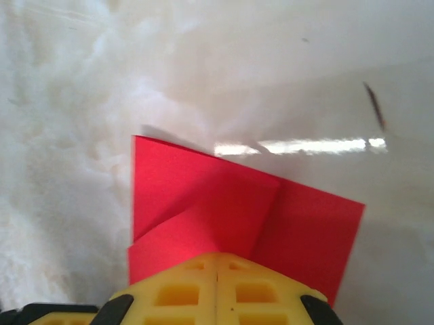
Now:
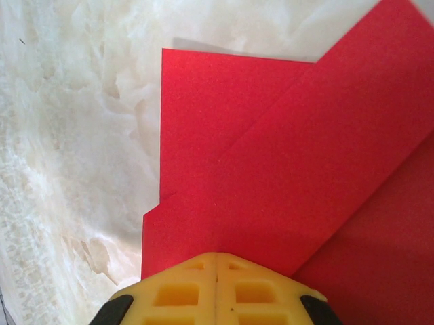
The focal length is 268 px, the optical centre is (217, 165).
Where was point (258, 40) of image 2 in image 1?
[193, 137]
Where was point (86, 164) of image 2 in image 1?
[69, 208]
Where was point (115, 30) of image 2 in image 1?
[96, 110]
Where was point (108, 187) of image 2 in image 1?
[88, 229]
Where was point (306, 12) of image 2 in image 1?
[219, 127]
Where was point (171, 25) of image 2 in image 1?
[138, 116]
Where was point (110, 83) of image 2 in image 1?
[92, 148]
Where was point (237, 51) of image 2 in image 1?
[180, 142]
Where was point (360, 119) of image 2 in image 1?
[251, 194]
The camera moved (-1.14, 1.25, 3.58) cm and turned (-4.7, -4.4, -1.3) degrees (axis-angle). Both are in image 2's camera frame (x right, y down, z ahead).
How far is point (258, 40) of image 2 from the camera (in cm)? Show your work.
Same point in image 1: (193, 137)
Lens distortion: small
Without the rotation = (193, 137) rotated by (4.7, 4.4, 1.3) degrees = (214, 114)
Shift in y = 114 - 40 = 74 px
Pixels from centre = 114 - 165 = -51 px
Depth = (focal length * move down - pixels from centre * move ahead) / shift = (268 * 1.25 - (-51) * 3.58) / 74 = (335 - (-182.58)) / 74 = 517.58 / 74 = 7.0 cm
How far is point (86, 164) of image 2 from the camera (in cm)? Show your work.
Same point in image 1: (69, 208)
Lens distortion: small
Without the rotation = (69, 208) rotated by (4.7, 4.4, 1.3) degrees = (95, 182)
Shift in y = 182 - 164 = 18 px
Pixels from centre = 182 - 165 = 17 px
Depth = (focal length * move down - pixels from centre * move ahead) / shift = (268 * 1.25 - 17 * 3.58) / 18 = (335 - 60.86) / 18 = 274.14 / 18 = 15.2 cm
